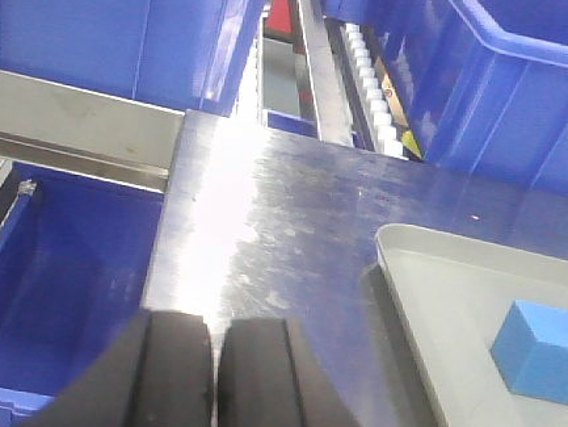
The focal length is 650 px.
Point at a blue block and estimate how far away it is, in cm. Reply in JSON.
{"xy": [546, 352], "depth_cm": 31.1}
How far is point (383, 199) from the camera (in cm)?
51.6
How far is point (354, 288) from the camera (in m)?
0.387
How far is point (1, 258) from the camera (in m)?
0.931
